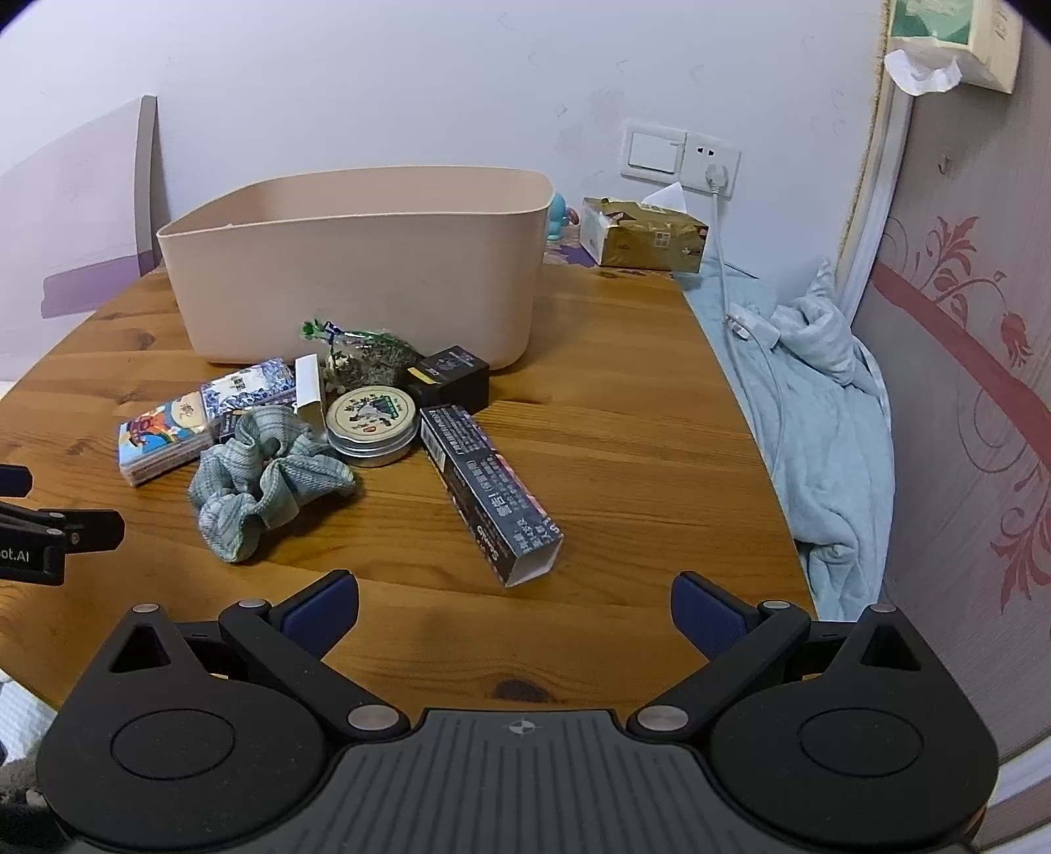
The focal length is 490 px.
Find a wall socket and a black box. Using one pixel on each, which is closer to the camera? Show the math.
Wall socket: at (702, 149), depth ≈ 56.9 cm
Black box: at (512, 529), depth ≈ 21.3 cm
Comparison: 21.3 < 56.9
Closer to the camera: black box
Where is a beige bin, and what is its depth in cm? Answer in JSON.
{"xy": [432, 256], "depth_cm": 26.7}
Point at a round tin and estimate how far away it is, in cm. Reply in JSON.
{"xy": [370, 422], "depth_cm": 26.4}
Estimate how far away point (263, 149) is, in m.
0.584
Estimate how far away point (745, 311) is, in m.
0.541
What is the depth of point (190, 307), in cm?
29.1
